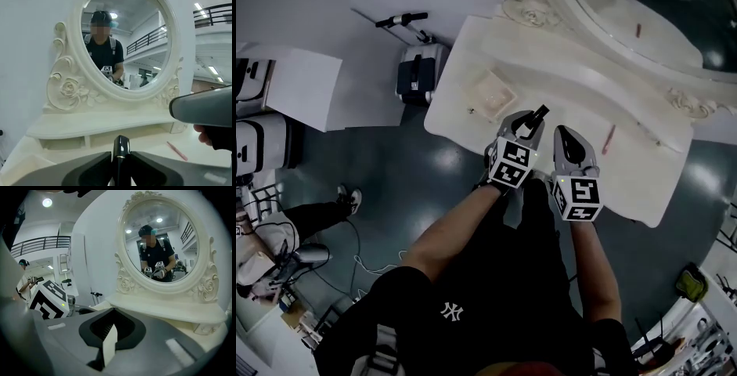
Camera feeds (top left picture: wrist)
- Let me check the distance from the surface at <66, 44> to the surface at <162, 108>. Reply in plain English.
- A straight line from the surface at <66, 44> to the surface at <162, 108> would be 0.533 meters long.
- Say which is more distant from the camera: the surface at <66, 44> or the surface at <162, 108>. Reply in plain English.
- Between the surface at <66, 44> and the surface at <162, 108>, the object deeper in the scene is the surface at <162, 108>.
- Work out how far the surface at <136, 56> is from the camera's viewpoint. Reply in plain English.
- The z-distance from the camera to the surface at <136, 56> is 5.234 meters.
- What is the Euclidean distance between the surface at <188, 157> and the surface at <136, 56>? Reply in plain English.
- The real-world distance between the surface at <188, 157> and the surface at <136, 56> is approximately 5.733 meters.
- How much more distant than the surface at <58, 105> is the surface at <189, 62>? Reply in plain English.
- Behind the surface at <58, 105>, at a greater camera distance, sits the surface at <189, 62>, by 0.260 meters.
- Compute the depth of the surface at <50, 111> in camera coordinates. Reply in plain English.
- The camera depth at the surface at <50, 111> is 0.271 meters.
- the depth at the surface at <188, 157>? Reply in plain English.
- Looking through the camera, the surface at <188, 157> is about 0.191 meters away.
